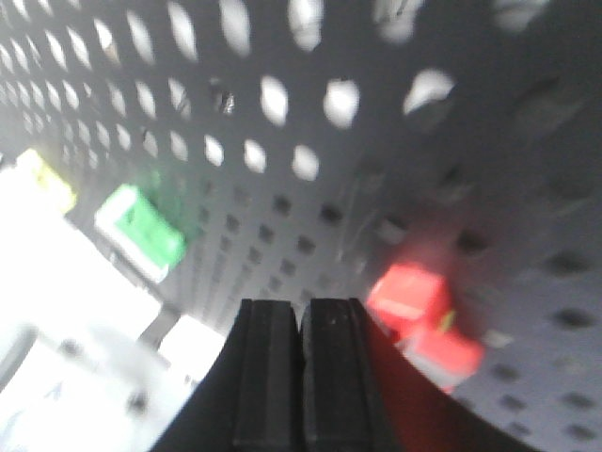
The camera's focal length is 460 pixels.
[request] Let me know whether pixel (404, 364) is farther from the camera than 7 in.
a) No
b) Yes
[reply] a) No
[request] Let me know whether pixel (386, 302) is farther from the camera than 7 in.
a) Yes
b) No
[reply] b) No
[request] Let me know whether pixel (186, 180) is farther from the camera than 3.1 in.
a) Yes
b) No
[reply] a) Yes
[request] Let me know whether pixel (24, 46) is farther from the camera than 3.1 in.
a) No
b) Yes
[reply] b) Yes
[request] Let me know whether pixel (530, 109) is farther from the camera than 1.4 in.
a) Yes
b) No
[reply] a) Yes
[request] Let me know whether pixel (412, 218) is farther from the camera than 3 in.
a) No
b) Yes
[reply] b) Yes
